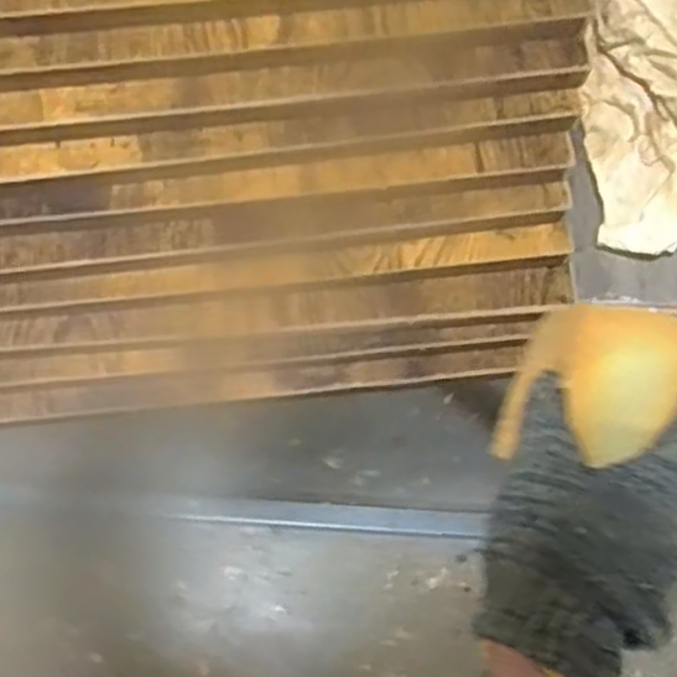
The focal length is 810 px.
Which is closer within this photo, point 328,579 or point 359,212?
point 359,212

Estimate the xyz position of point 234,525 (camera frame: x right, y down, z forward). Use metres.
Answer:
(-0.157, 0.283, 1.205)

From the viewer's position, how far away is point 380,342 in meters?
0.39

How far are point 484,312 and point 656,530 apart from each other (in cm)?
13.0

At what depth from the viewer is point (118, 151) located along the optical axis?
0.35 m

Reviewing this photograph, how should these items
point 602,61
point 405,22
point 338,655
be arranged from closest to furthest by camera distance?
point 405,22 < point 602,61 < point 338,655

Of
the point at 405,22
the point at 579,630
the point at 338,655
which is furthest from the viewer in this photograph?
the point at 338,655

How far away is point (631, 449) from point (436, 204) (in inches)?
5.36

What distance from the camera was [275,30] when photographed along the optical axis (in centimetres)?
34.1

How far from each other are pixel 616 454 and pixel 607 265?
0.479ft

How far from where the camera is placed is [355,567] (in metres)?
1.20

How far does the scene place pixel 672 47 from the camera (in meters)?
0.43

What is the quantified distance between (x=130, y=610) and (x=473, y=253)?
3.154ft

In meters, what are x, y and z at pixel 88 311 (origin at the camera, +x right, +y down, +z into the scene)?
(-0.115, -0.012, 0.371)

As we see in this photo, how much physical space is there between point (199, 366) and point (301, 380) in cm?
5.0

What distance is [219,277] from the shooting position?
1.212 ft

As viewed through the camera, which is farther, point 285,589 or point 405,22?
point 285,589

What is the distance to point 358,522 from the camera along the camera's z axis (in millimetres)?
1220

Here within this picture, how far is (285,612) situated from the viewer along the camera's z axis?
118.0cm

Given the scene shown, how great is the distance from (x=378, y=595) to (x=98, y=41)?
99.2cm

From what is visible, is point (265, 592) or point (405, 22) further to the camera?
point (265, 592)

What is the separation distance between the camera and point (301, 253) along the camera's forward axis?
0.37 m

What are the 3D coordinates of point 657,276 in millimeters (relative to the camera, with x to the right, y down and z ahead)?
(164, -31, 434)
